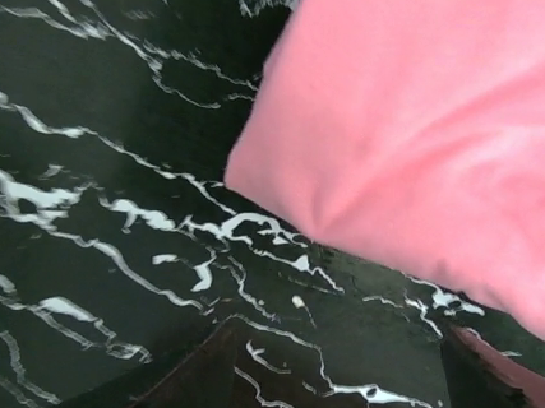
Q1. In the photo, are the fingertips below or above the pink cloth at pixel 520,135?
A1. below

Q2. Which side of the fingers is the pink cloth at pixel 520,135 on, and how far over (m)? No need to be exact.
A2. 0.06 right

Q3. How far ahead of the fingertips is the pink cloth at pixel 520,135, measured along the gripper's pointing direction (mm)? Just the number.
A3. 66

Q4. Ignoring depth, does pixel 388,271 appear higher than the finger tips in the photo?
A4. yes

